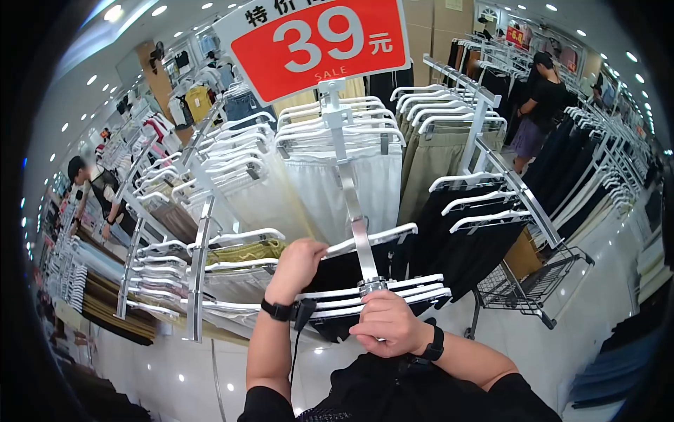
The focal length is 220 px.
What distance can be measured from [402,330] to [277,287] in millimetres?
236

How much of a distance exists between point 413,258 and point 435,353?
0.697 metres

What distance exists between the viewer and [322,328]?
0.743 metres

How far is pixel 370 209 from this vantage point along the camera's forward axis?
2.438 ft

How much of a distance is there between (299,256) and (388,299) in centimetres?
18.8

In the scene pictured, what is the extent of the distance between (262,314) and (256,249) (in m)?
0.299

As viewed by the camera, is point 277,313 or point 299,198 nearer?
point 277,313

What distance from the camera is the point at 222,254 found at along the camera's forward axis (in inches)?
23.54

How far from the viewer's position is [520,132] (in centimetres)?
144.1

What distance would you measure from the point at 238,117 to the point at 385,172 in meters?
1.505

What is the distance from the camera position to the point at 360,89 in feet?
5.102

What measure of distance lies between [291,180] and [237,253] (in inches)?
11.49

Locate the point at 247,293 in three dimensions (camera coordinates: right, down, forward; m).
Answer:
(-0.349, 0.257, 0.633)

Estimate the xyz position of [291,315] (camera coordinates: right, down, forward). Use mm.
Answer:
(-116, 193, 379)

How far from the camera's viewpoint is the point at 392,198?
699mm

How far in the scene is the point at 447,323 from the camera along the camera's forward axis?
50.89 inches

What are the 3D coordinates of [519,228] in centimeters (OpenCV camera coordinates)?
(57.3, 4.3, 56.7)

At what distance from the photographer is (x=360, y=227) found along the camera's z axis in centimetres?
41.2

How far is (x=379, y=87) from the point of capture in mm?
1617
